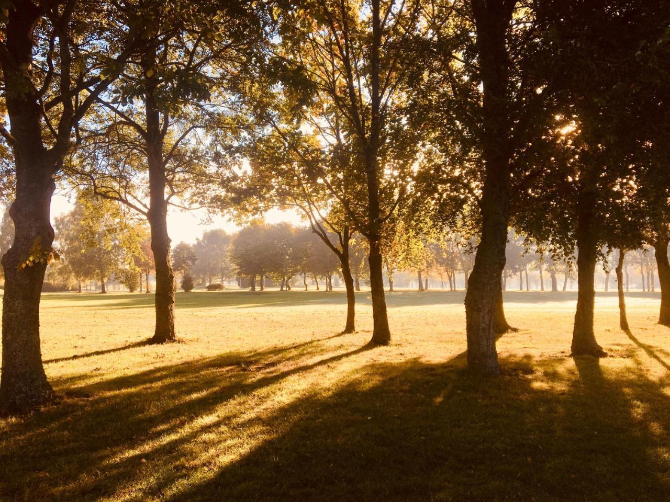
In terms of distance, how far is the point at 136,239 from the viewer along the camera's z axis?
21.2 metres

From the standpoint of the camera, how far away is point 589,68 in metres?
8.41

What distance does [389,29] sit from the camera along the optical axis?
15117mm

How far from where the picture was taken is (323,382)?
34.3ft

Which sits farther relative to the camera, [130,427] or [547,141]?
[547,141]

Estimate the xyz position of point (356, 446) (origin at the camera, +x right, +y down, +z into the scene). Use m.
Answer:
(0.37, 3.37, 6.46)

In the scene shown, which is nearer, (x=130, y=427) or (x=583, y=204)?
(x=130, y=427)

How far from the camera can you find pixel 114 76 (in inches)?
253

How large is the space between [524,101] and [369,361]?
940 cm

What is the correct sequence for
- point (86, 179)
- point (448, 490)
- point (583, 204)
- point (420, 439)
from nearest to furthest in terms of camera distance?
point (448, 490), point (420, 439), point (583, 204), point (86, 179)

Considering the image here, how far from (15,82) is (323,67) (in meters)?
14.1

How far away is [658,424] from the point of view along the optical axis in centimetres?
743

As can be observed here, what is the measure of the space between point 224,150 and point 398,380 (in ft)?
33.3

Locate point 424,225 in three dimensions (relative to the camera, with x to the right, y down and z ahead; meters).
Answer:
(4.15, -1.17, 17.31)

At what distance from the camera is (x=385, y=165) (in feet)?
55.4

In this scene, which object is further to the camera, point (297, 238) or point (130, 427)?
point (297, 238)

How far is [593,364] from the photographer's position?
41.3 ft

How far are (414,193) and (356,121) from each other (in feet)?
12.4

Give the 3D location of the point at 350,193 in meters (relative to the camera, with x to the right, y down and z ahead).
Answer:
(0.74, -2.75, 17.83)

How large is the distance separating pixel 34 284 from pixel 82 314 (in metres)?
28.3

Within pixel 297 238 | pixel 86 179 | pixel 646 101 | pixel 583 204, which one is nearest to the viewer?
pixel 646 101

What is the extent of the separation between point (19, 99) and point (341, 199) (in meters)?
11.5

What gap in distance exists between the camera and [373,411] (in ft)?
26.8
